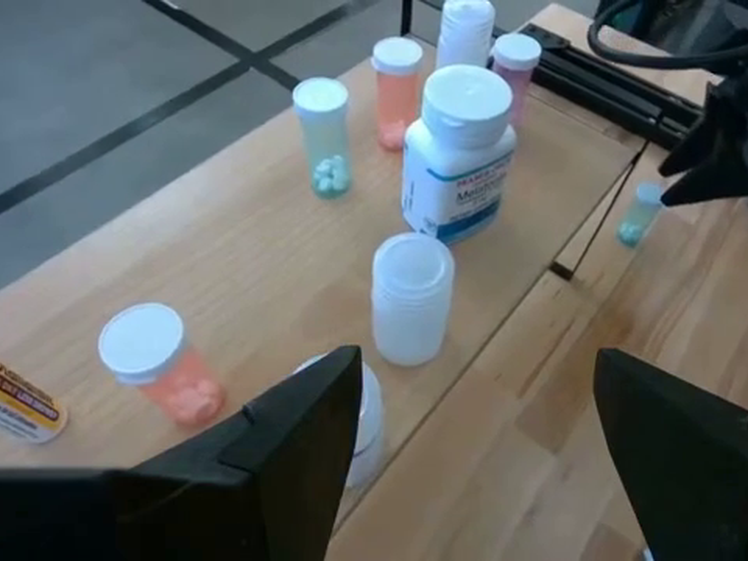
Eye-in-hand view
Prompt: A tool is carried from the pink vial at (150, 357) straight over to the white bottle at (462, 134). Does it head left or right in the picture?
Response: Right

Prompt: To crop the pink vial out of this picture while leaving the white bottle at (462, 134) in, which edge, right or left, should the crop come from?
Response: Left

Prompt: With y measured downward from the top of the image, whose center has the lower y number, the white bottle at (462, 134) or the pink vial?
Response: The white bottle

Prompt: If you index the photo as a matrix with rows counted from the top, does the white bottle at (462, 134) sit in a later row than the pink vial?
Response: No

